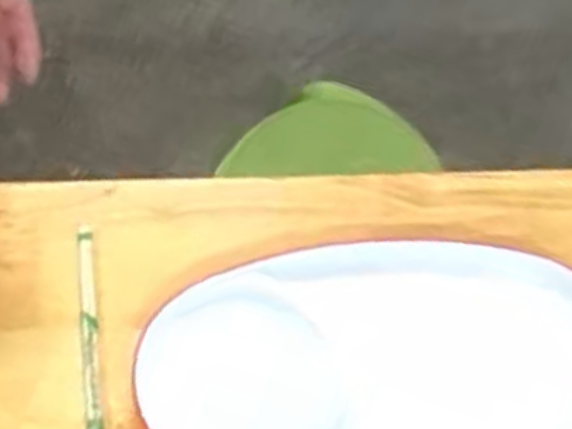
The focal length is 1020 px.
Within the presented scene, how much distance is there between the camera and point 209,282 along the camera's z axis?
0.745m

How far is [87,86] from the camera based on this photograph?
1.729 metres

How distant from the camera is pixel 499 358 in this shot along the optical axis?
73.4 centimetres

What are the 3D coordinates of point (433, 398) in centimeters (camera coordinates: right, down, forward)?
(10.3, 12.9, 72.1)

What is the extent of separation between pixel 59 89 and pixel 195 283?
106.2 centimetres

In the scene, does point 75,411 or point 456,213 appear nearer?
point 75,411

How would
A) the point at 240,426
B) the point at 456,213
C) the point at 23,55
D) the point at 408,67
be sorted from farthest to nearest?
the point at 408,67, the point at 456,213, the point at 240,426, the point at 23,55

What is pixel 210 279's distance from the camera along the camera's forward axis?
74.8 centimetres

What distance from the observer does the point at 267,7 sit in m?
1.784

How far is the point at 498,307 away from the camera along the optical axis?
751 mm

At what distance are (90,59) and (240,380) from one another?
1.124m

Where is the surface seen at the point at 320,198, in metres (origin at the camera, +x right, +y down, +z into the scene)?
(0.026, -0.012, 0.795)

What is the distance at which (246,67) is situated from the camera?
1.748 m

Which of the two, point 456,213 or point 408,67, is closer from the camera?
point 456,213

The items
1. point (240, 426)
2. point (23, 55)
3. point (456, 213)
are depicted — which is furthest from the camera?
point (456, 213)

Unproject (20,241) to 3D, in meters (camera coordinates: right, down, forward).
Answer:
(-0.198, 0.020, 0.751)

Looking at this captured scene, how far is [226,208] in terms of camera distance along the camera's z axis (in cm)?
77.6

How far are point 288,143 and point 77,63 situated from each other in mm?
648

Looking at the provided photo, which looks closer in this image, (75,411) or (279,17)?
(75,411)

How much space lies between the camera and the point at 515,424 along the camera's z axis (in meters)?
0.715

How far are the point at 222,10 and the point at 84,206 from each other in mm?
1083

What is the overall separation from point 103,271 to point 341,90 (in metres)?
0.536

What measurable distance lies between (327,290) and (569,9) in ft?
3.948
